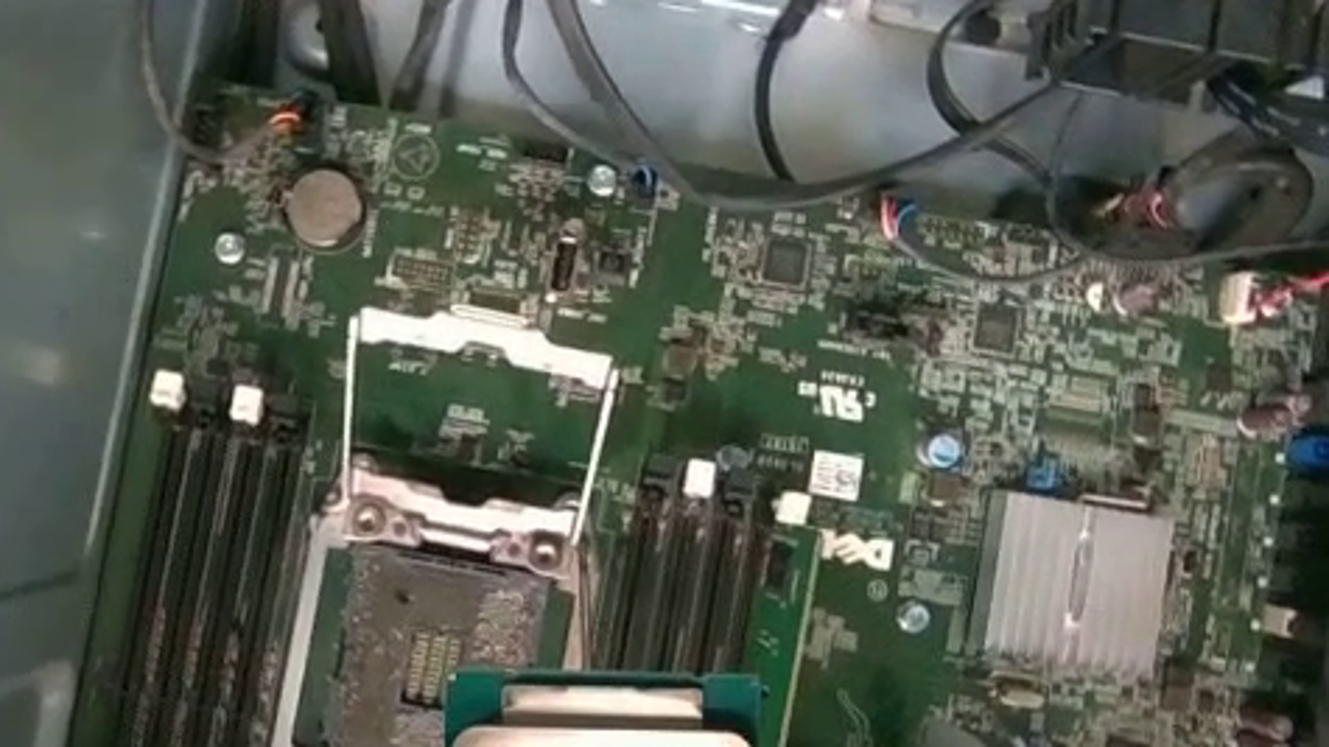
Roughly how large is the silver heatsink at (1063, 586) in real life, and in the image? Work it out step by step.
Real size ≈ 4.5 cm
Endpoints: (981, 574), (1161, 602)
Size in the image = √((1161 - 981)² + (602 - 574)²) = 182 px
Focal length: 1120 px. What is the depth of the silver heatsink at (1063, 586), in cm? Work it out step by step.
Depth = focal length × real size / size in the image = 1120 × 4.5 / 182 = 27.7 cm
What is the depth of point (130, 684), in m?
0.285
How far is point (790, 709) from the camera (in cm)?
28.5
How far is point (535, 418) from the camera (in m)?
0.293
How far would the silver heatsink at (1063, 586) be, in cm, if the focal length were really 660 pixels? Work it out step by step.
Depth = focal length × real size / size in the image = 660 × 4.5 / 182 = 16.3 cm
